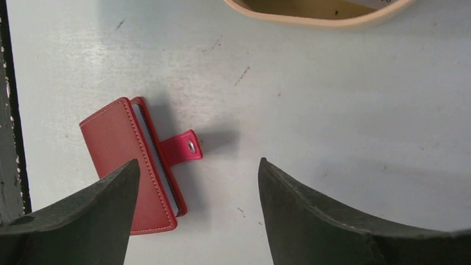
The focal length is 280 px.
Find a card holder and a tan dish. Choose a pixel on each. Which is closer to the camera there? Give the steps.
Card holder: at (117, 129), depth ≈ 20.8 cm
Tan dish: at (305, 8), depth ≈ 14.8 cm
Depths: 14.8 < 20.8
Closer: tan dish
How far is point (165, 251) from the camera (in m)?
0.247
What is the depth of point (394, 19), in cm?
13.4
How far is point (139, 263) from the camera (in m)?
0.269
